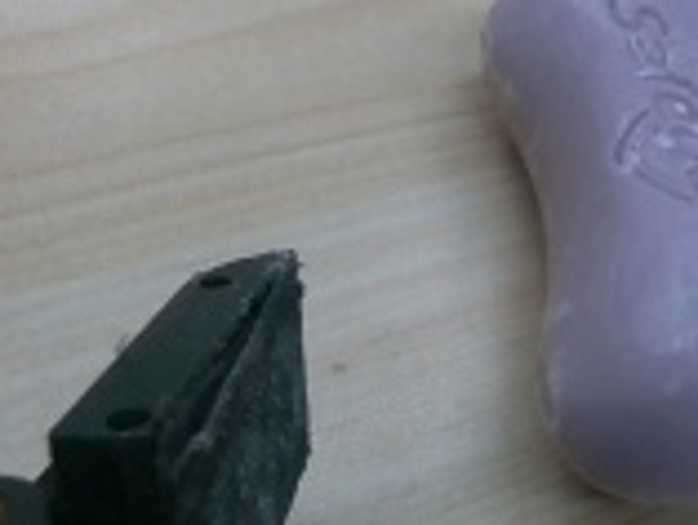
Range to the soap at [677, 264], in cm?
12.8 centimetres.

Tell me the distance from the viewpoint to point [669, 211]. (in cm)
13.3 centimetres.

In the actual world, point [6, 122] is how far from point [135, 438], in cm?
11.1 centimetres.

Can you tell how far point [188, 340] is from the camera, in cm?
8.3 centimetres.

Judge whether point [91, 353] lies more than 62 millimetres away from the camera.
Yes.

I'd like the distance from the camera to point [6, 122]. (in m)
0.167 metres.

